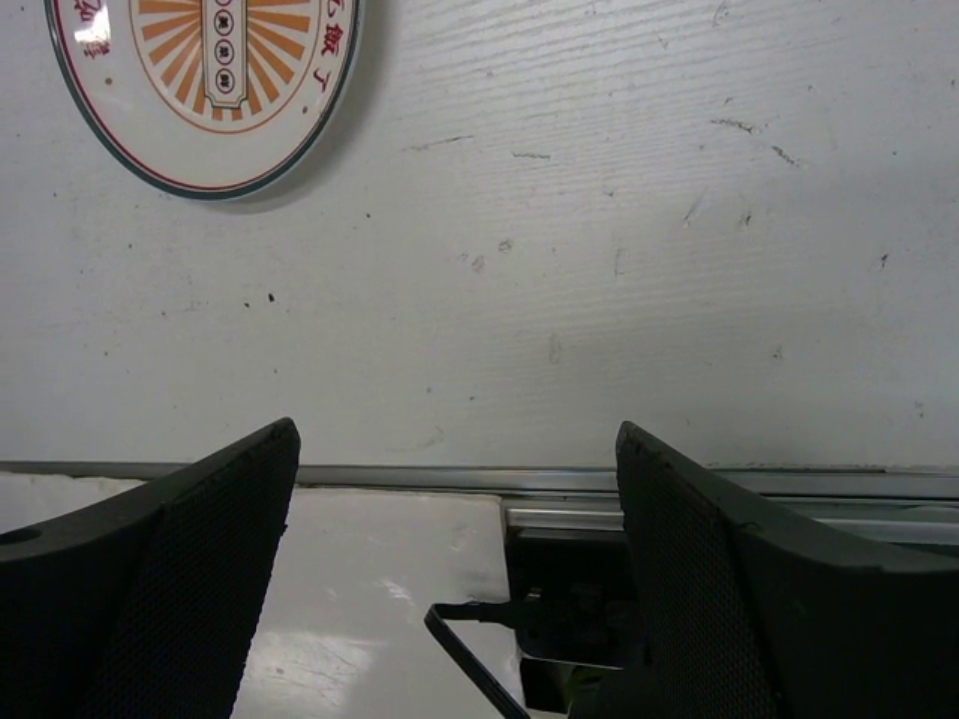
the plate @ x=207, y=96 L-R distance from jaws ... Left by 13 centimetres.
end effector advance needed to reach the plate ... 20 centimetres.
